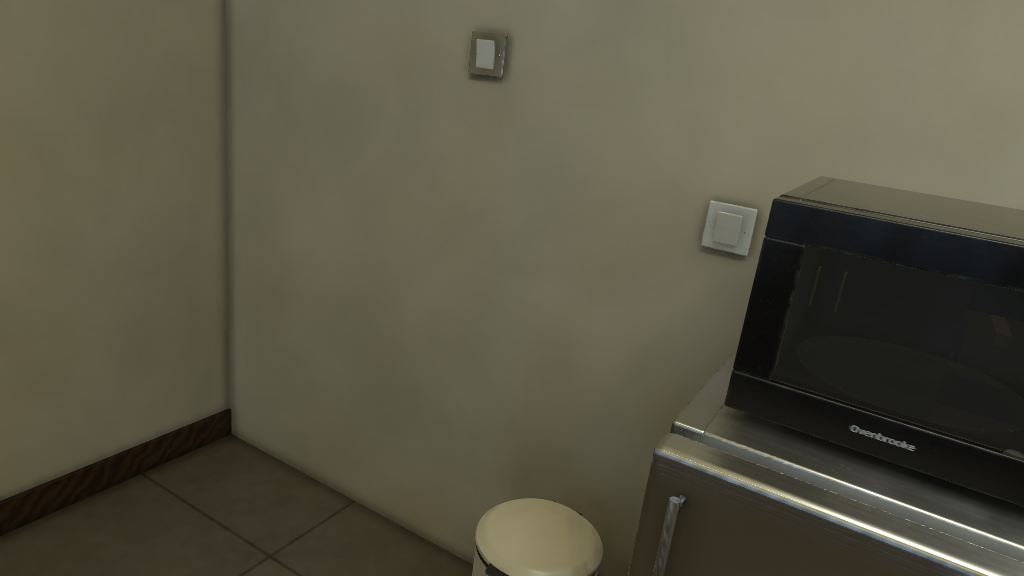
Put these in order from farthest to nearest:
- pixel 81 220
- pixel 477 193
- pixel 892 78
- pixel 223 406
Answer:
pixel 223 406 → pixel 81 220 → pixel 477 193 → pixel 892 78

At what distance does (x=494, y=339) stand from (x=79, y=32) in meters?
1.161

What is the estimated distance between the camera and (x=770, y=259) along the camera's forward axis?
29.73 inches

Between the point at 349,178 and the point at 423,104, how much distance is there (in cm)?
29.9

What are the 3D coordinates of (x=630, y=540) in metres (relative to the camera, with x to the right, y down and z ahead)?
(0.260, 0.554, 1.489)

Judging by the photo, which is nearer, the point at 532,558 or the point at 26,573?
the point at 532,558

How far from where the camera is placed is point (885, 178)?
1098mm

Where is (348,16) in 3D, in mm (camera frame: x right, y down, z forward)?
(-385, -640, 1600)

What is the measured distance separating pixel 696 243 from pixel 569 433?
1.706 feet

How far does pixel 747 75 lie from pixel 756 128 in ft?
0.301

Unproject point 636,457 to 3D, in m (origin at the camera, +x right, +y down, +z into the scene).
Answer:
(0.264, 0.359, 1.440)

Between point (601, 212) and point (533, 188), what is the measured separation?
0.162m

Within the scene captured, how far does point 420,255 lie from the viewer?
1634 millimetres

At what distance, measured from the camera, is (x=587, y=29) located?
1.305m

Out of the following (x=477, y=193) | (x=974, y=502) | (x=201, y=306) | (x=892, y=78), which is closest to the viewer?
(x=974, y=502)

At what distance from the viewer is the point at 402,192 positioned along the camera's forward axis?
1.624 meters

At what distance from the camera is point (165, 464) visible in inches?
78.72

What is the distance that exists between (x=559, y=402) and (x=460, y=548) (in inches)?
21.50

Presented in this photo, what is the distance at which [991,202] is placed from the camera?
103.2 cm

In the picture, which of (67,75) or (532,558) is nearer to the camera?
(532,558)

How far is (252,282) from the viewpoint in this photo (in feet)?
6.508

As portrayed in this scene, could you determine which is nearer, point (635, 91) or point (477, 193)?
point (635, 91)

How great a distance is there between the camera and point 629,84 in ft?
4.214
